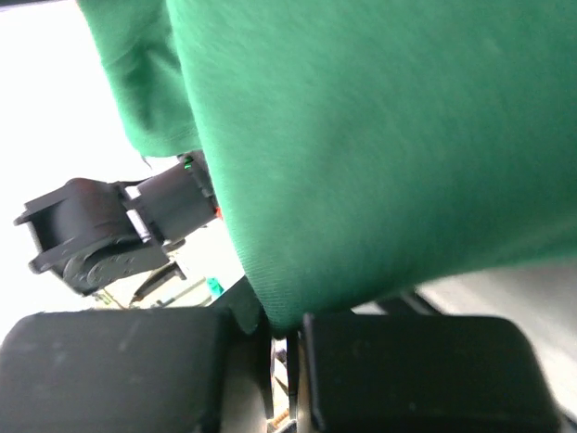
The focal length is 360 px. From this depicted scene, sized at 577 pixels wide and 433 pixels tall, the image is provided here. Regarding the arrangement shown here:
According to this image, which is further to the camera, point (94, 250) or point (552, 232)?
point (94, 250)

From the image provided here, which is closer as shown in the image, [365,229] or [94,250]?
[365,229]

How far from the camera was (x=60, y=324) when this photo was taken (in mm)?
34

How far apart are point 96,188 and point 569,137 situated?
31.8 cm

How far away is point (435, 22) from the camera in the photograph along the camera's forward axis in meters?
0.057

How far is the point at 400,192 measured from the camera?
0.224 feet

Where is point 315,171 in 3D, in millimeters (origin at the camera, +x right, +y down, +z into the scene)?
(6, -9, 75)

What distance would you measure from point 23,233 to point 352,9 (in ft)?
0.993

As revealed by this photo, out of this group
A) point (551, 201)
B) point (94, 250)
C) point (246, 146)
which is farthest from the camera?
point (94, 250)

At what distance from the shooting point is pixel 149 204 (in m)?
0.311

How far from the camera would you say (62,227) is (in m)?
0.273

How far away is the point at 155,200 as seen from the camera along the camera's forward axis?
1.025 feet

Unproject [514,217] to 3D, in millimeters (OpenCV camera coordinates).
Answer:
(40, 0, 64)

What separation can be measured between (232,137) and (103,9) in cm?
11.2

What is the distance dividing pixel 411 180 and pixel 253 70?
39 millimetres

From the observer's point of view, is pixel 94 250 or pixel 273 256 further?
pixel 94 250

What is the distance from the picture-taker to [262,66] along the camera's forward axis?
0.240ft

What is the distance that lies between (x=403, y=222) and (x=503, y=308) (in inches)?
1.79

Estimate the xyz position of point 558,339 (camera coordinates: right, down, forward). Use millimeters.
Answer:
(61, 28, 81)

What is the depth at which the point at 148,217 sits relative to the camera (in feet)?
1.012

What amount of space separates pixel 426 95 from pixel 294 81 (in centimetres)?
2.5

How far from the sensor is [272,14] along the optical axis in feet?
0.223

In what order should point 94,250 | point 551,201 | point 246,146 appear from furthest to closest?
point 94,250, point 246,146, point 551,201
